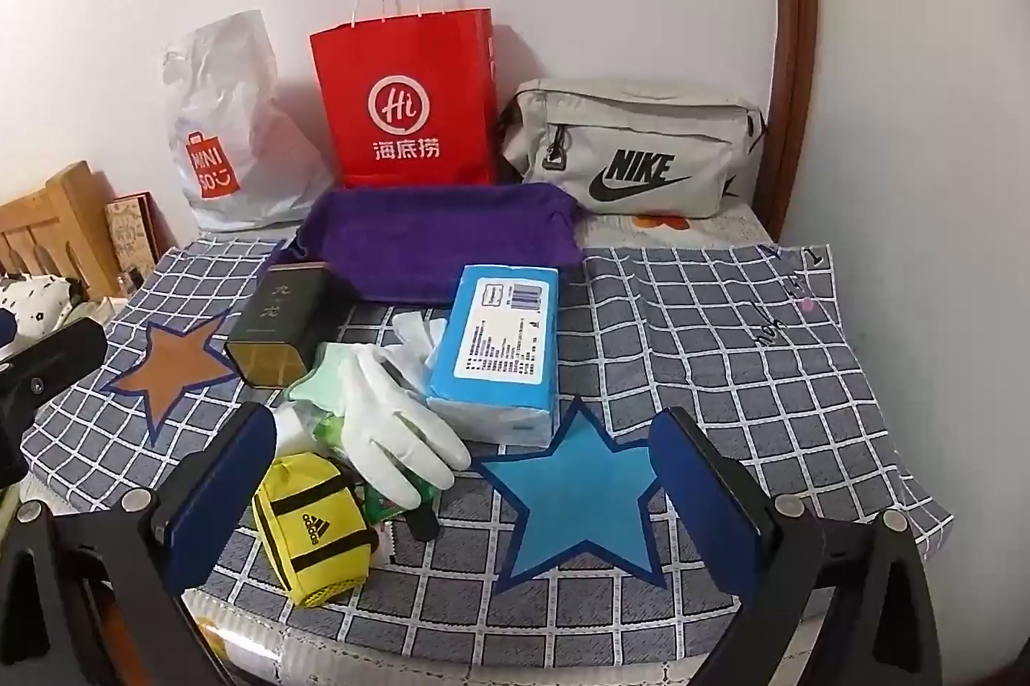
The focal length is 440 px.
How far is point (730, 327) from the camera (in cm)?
39.1
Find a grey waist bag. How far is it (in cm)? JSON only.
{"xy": [624, 146], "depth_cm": 53.1}
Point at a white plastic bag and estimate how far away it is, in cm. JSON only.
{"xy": [247, 165], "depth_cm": 54.5}
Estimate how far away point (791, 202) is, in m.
0.61
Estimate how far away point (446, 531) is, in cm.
27.3
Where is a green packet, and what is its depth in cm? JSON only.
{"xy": [379, 510], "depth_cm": 27.9}
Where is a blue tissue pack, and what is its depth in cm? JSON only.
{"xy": [495, 367], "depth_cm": 31.9}
